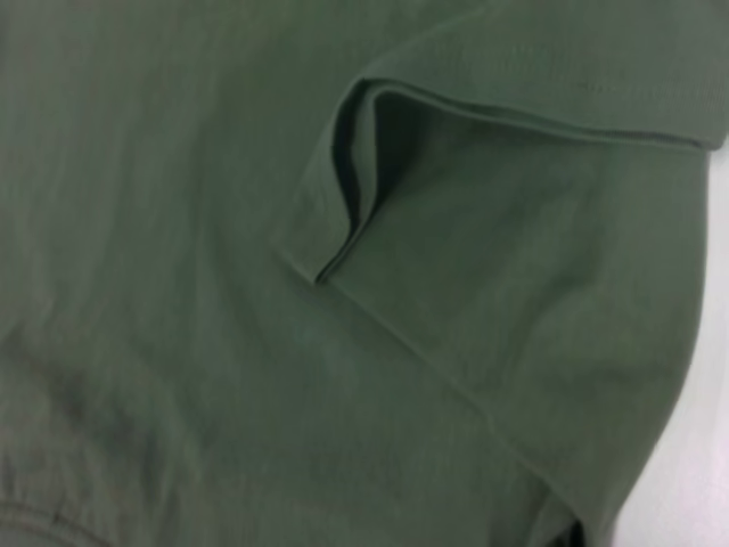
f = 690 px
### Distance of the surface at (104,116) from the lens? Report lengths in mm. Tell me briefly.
From where the picture was taken, the surface at (104,116) is about 322 mm away.

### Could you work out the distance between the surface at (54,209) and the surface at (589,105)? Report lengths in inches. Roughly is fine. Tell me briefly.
The estimated distance from the surface at (589,105) to the surface at (54,209) is 9 in.

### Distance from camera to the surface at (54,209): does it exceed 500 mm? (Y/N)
N

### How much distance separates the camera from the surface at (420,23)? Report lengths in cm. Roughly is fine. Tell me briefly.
The distance from the camera to the surface at (420,23) is 26 cm.

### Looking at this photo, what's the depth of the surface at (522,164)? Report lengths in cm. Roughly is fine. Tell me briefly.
The distance between the lens and the surface at (522,164) is 23 cm.

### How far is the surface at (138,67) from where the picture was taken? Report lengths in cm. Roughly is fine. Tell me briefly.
From the viewpoint of this photo, the surface at (138,67) is 32 cm away.

